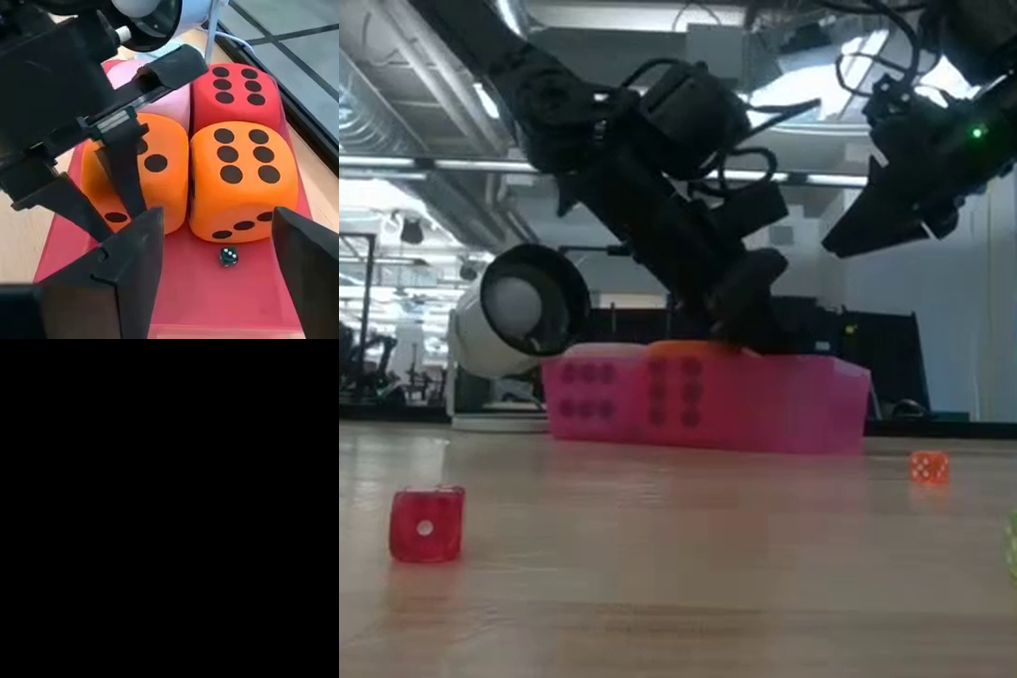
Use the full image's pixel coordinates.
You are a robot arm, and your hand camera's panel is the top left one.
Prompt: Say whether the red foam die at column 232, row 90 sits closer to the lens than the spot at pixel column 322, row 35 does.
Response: yes

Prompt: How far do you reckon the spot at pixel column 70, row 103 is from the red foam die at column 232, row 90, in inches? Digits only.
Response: 7.2

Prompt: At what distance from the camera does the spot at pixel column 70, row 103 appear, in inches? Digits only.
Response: 5.5

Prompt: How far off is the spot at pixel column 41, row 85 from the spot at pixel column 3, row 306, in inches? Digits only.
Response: 4.4

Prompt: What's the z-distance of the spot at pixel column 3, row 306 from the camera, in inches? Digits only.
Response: 1.4

